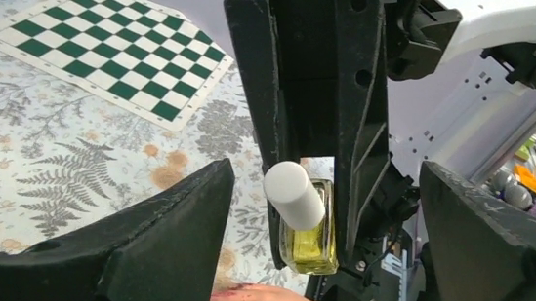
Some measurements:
> Give your best guess for how wide the white cap at 293,196 is. A rough figure will do.
Roughly 15 mm
